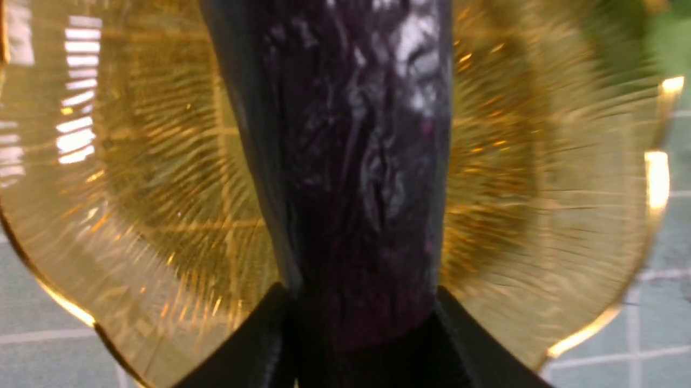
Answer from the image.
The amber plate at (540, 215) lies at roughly 226 millimeters from the camera.
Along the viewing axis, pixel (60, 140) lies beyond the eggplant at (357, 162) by 83 millimeters.
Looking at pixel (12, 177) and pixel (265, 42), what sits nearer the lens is pixel (265, 42).
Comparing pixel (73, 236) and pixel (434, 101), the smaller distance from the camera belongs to pixel (434, 101).
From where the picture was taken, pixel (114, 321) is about 170 millimeters away.
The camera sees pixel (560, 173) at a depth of 224 millimeters.
